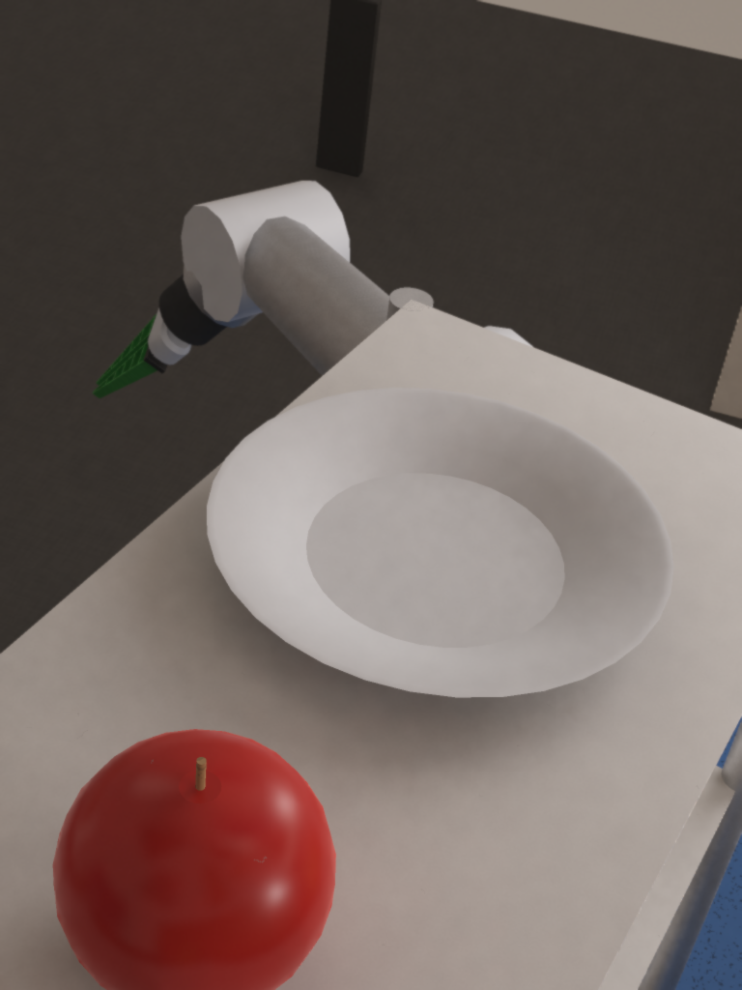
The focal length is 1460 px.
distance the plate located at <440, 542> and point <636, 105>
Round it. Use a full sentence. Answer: Measured point to point, the plate located at <440, 542> and point <636, 105> are 418 cm apart.
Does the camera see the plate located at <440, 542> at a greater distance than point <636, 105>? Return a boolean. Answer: false
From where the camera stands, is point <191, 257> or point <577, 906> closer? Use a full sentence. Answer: Of point <191, 257> and point <577, 906>, the camera is closer to point <577, 906>.
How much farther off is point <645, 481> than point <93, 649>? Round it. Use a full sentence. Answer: From the camera, point <645, 481> is more distant than point <93, 649> by 11 cm.
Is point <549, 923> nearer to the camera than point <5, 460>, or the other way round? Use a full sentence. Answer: Depth-wise, of point <5, 460> and point <549, 923>, the nearer is point <549, 923>.
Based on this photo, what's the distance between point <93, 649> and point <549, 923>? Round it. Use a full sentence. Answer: Going straight from point <93, 649> to point <549, 923> covers 18 cm.
